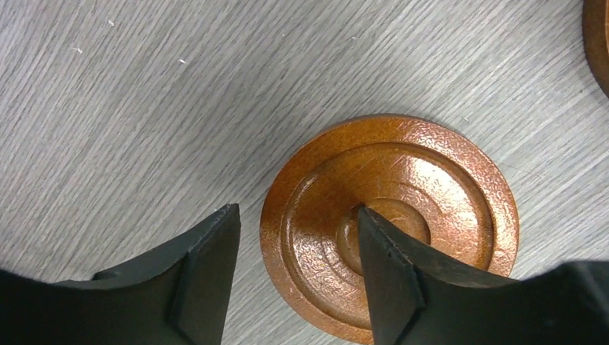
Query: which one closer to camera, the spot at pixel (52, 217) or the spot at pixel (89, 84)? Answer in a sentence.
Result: The spot at pixel (89, 84) is the nearer one.
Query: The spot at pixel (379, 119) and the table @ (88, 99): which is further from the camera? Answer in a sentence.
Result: The table @ (88, 99) is the more distant one.
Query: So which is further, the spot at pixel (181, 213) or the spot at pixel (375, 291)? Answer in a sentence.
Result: That's the spot at pixel (181, 213).
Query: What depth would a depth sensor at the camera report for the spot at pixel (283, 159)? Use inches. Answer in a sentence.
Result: It's roughly 6.0in from the lens.
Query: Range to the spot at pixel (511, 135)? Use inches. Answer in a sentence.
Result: Its depth is about 5.4in.
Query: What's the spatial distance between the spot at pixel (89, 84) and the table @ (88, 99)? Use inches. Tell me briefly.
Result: 0.3in
